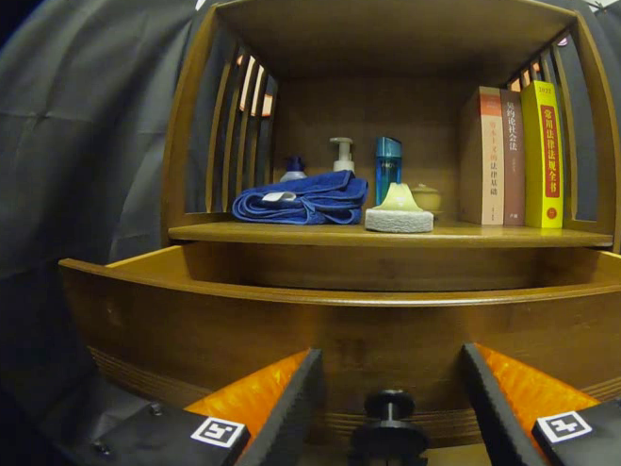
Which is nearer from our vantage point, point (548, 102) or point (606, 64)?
point (548, 102)

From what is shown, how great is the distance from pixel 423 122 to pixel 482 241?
46.5 centimetres

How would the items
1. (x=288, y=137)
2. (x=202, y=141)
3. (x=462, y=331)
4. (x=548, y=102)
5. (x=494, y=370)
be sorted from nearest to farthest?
(x=494, y=370)
(x=462, y=331)
(x=548, y=102)
(x=288, y=137)
(x=202, y=141)

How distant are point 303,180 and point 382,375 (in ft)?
1.278

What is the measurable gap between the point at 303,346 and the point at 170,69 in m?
1.283

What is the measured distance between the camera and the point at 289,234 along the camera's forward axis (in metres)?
0.331

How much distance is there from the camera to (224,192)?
0.521 metres

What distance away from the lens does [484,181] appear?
44.6cm

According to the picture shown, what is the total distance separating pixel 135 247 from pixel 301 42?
2.722ft

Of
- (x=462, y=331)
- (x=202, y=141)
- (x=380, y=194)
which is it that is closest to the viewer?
(x=462, y=331)

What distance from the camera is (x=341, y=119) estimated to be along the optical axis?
2.192ft

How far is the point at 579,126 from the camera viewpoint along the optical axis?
717 millimetres

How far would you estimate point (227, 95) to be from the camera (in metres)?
0.490

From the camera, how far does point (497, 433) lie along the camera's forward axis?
6.5cm

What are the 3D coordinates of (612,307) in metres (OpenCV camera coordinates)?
(0.167, 0.052, 0.108)

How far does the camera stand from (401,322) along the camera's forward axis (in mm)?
137

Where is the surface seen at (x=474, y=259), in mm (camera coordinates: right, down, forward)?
(245, 48, 418)

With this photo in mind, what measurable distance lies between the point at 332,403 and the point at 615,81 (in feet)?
5.291

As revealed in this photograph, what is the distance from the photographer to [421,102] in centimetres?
62.2

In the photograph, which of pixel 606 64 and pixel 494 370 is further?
pixel 606 64

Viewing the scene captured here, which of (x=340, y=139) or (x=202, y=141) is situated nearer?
(x=340, y=139)

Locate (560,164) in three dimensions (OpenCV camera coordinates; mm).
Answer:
(375, -126, 349)

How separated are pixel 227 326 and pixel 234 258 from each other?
1.095ft
